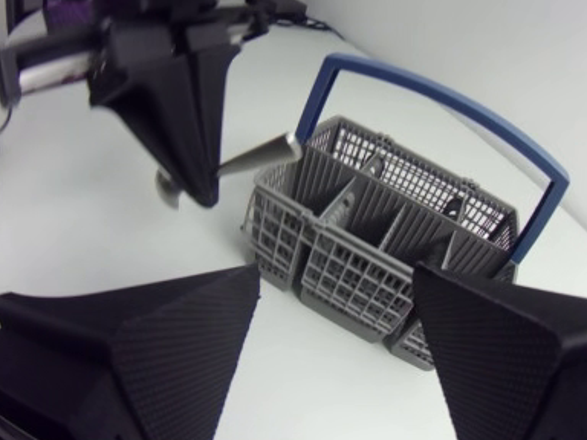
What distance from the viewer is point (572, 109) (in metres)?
0.471

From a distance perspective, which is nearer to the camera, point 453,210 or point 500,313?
point 500,313

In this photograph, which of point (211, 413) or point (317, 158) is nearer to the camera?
point (211, 413)

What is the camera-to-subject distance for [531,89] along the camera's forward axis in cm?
53.3

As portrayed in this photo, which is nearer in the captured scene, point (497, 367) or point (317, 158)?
point (497, 367)

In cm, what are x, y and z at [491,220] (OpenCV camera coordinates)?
(20.3, 0.5, 31.9)

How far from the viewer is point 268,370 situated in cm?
28.2

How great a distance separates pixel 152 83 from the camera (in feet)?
0.420

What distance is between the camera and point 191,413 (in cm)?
7.4

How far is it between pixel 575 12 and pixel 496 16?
0.182 m

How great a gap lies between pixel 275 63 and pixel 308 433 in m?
0.696

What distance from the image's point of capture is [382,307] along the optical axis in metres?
0.262

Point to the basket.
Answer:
(378, 232)

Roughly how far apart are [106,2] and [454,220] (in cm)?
31.0

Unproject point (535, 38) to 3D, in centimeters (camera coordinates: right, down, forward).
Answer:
(46.1, -34.4, 48.2)

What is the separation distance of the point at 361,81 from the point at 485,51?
290 millimetres

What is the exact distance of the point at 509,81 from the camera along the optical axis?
569 millimetres

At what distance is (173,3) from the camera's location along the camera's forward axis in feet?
0.404
